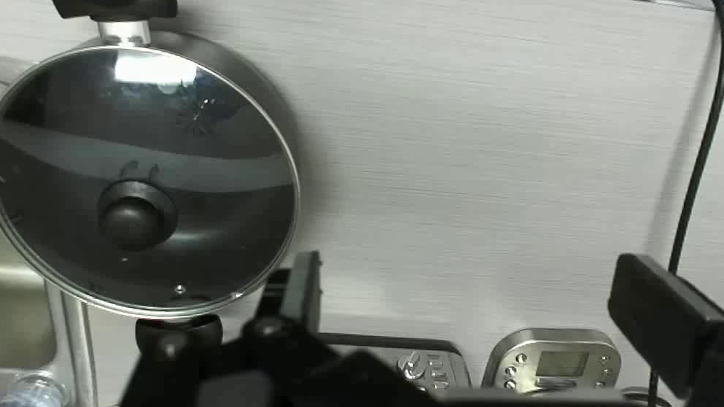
- How far would I have to move to get from the lid at 136,144 to the spot at pixel 133,384 in a straight line? Write numbers in words.
- Thirty-four centimetres
- Does the spot at pixel 133,384 fall at a range of less than 8 centimetres from the camera?
- No
- Determine whether the spot at pixel 195,161 or the spot at pixel 681,252 is closer to the camera.
- The spot at pixel 195,161
- What's the distance to the spot at pixel 546,222 from the camera position? Write numbers in words.
- Fifty-nine centimetres
- The spot at pixel 337,388 and the lid at 136,144: which of them is farther from the lens?
- The lid at 136,144
